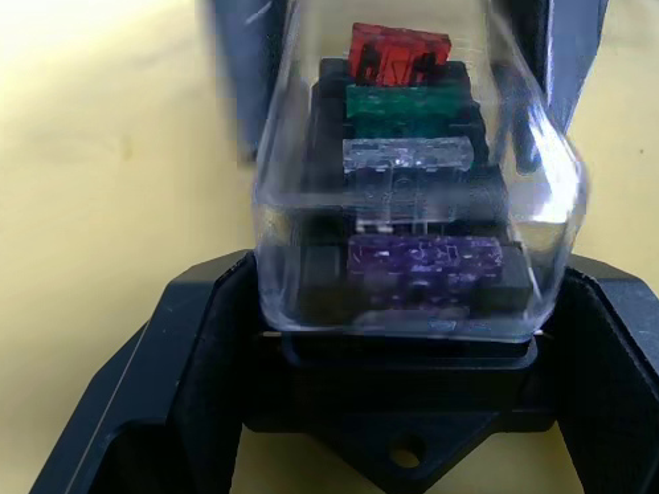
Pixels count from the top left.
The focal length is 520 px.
Looking through the camera, the spot at pixel (389,417) is about 8 centimeters away.
Looking through the camera, the spot at pixel (265,416) is about 8 centimeters away.
Looking through the camera, the spot at pixel (604,352) is about 7 centimeters away.
Looking through the camera, the spot at pixel (488,307) is about 7 centimeters away.
Looking through the camera, the spot at pixel (597,482) is about 7 centimeters away.
Looking through the camera, the spot at pixel (365,375) is about 7 centimeters away.
The scene depth at the spot at pixel (196,338) is 7 centimeters.
